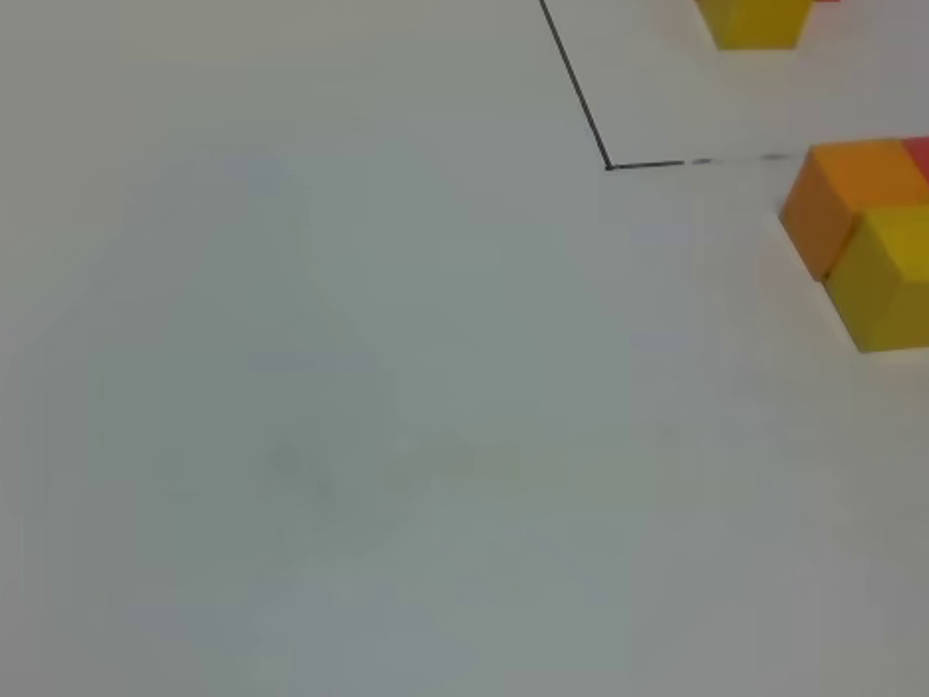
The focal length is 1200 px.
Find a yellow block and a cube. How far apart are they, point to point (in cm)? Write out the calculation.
Yellow block: pixel (753, 8), depth ≈ 58.4 cm
Cube: pixel (912, 277), depth ≈ 45.4 cm
Difference in the image plane ≈ 14.7 cm
Depth difference = 58.4 - 45.4 = 13.0 cm
Distance = √(difference in the image plane² + depth difference²) = √(14.7² + 13.0²) = 19.6 cm
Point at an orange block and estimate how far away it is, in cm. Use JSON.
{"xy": [848, 177], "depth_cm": 48.8}
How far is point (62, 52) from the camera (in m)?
0.576
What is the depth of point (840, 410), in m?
0.464
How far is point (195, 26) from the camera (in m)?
0.593
